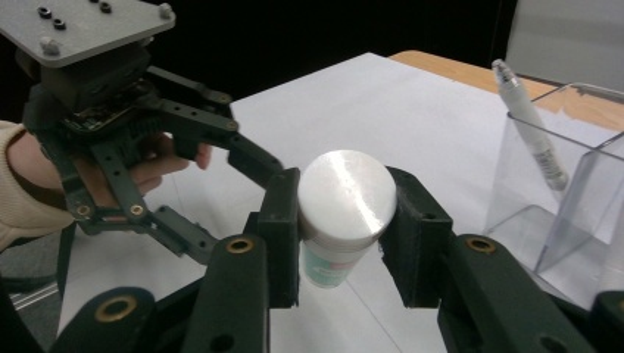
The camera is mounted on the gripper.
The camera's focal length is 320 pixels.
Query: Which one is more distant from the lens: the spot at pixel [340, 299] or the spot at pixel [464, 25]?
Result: the spot at pixel [464, 25]
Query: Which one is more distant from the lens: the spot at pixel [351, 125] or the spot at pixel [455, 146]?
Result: the spot at pixel [351, 125]
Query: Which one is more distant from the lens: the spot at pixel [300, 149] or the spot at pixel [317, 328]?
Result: the spot at pixel [300, 149]
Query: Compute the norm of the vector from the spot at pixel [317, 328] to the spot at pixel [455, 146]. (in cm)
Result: 23.0 cm
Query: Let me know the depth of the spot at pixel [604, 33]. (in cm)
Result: 128.7 cm
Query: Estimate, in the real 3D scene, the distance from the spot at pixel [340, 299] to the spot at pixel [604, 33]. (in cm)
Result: 171.2 cm
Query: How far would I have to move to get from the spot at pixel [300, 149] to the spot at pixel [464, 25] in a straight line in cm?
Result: 117.1 cm
